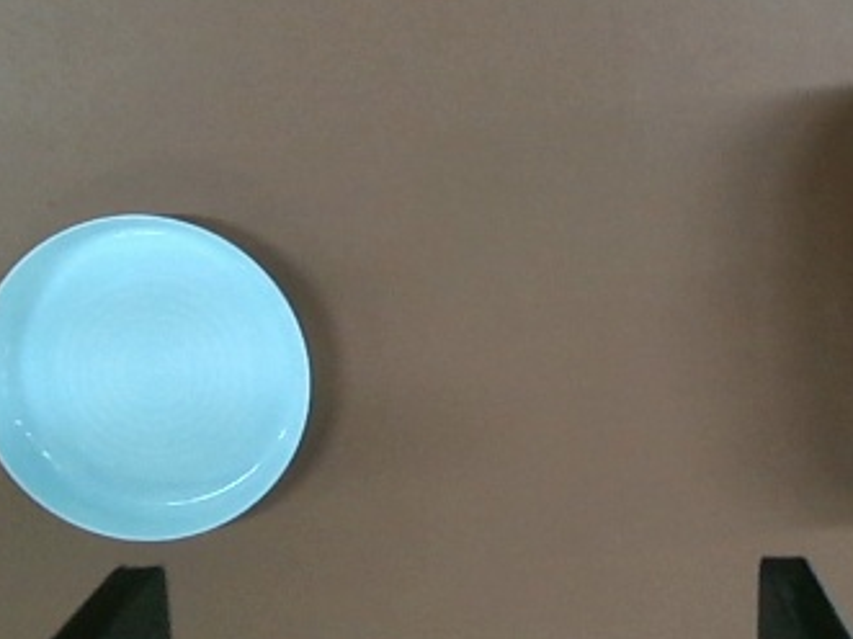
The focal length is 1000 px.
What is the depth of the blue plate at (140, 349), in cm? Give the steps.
Real span ≈ 18.5 cm
Edges: (141, 215), (141, 539)
Span in pixels = 539 − 215 = 324 px
Distance = focal length × real span / span in pixels = 1000 × 18.5 / 324 = 57.1 cm
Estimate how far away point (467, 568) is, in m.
0.58
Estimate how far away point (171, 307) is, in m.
0.56
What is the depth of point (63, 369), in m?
0.56
